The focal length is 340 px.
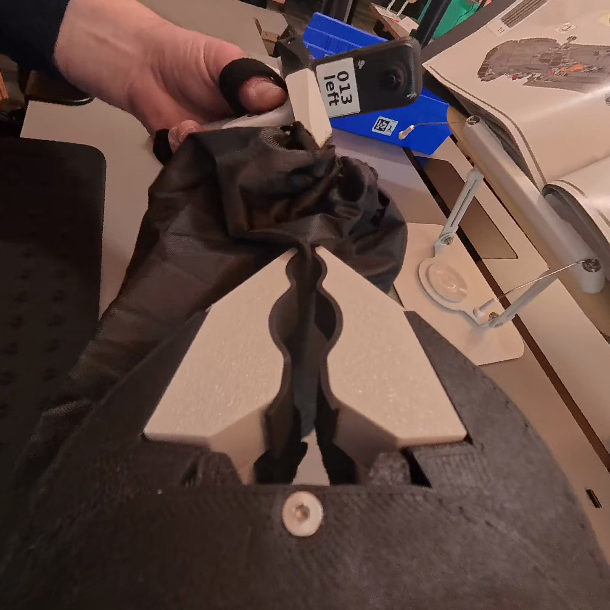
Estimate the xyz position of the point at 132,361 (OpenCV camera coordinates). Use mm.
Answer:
(-62, 19, 124)

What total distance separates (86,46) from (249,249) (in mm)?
209

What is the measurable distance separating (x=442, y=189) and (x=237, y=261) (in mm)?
580

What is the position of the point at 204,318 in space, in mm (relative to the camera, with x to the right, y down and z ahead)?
(-27, 3, 92)

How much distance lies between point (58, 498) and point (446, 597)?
5.9 cm

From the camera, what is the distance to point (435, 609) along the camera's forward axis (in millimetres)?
44

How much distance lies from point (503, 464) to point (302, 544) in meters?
0.04

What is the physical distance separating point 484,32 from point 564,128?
0.20 metres

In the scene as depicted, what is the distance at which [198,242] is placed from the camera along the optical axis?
0.456ft

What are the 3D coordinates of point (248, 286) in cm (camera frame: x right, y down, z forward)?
(-1.8, -0.7, 10.5)

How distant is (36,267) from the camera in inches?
10.81

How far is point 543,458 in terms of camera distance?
6.3 centimetres

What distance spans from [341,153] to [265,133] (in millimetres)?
467

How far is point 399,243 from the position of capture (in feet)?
0.49

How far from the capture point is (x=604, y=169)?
260 mm

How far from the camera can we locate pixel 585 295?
0.898 feet

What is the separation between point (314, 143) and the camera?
0.14m

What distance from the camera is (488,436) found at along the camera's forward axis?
66 mm
